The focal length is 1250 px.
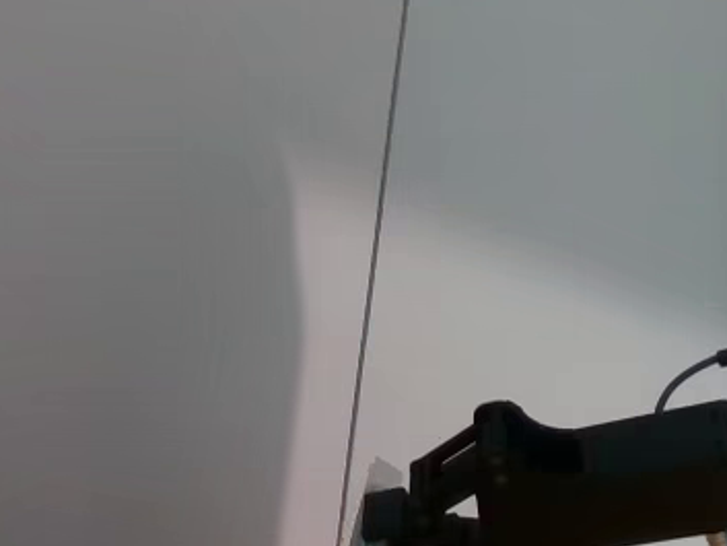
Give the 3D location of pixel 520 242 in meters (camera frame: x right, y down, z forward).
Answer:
(0.092, -0.018, 0.744)

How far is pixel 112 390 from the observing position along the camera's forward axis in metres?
0.533

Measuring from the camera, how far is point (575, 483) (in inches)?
19.00

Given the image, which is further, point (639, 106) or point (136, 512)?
point (639, 106)

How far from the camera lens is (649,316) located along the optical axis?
0.842m

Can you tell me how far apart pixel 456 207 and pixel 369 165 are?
0.236 ft

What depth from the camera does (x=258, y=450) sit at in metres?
0.592

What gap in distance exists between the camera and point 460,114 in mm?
706

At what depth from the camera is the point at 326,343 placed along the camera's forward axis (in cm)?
62.7

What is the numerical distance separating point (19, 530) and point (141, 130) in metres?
0.179

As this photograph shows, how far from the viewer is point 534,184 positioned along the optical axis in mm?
755

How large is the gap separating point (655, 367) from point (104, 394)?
17.27 inches

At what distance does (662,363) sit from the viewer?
0.852 m

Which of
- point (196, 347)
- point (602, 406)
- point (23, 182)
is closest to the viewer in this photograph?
point (23, 182)

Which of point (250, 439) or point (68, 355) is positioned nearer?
point (68, 355)

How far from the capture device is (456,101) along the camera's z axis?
0.705m

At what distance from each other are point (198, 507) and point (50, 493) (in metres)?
0.079

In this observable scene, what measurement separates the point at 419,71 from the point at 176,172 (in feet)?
0.582

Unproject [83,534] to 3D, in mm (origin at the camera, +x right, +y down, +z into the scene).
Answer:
(-118, 110, 520)

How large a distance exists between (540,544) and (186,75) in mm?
258

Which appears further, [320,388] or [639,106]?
[639,106]

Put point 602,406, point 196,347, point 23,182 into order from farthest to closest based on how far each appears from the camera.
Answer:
point 602,406 > point 196,347 > point 23,182

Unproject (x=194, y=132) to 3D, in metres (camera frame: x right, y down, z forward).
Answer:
(-0.077, -0.064, 0.571)
